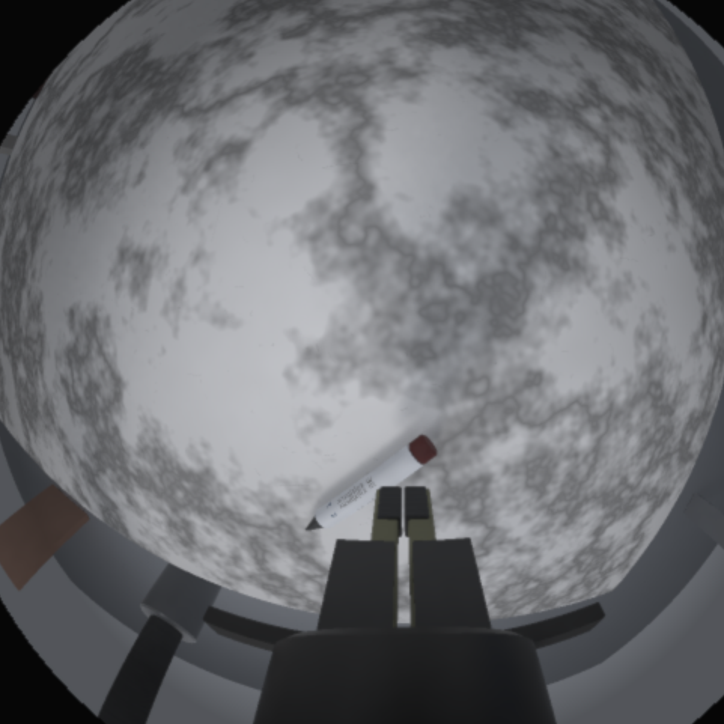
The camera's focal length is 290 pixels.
jaw tips to the spot at pixel (x=699, y=428) forward along the gripper's pointing direction: 4 centimeters
closest to end effector among the marker near (x=374, y=480) and the spot at pixel (x=550, y=148): the marker near (x=374, y=480)
distance from fingertips to the spot at pixel (x=255, y=161): 17 centimeters
the spot at pixel (x=699, y=428) left/right of gripper: right
